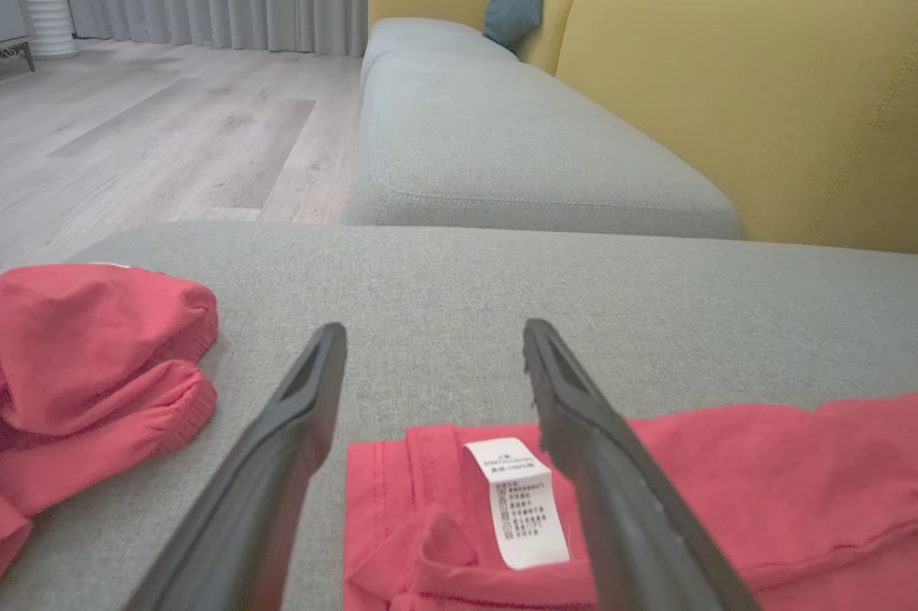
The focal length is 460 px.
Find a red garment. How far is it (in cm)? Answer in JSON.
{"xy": [33, 384], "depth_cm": 16.4}
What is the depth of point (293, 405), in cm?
8.0
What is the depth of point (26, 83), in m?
2.042
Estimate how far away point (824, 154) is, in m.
0.576
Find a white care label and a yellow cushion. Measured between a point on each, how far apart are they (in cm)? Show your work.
White care label: pixel (529, 535), depth: about 16.8 cm
Yellow cushion: pixel (819, 67), depth: about 57.8 cm
Difference in the image plane: about 61.5 cm
Depth difference = 57.8 - 16.8 = 41.0 cm
Total distance = sqrt(difference in the image plane^2 + depth difference^2) = sqrt(61.5^2 + 41.0^2) = 73.9 cm
